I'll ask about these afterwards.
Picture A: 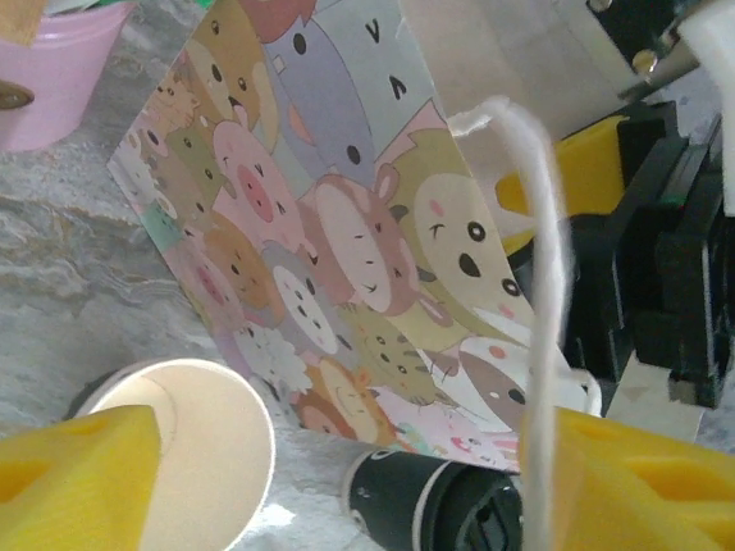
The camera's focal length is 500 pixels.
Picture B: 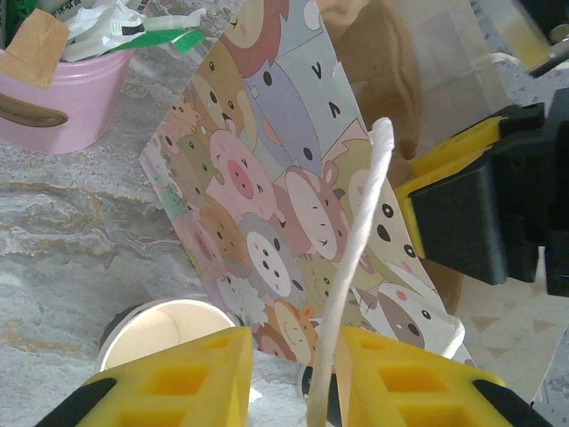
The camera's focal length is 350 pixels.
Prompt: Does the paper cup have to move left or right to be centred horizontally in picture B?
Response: right

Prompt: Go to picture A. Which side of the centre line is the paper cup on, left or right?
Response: left

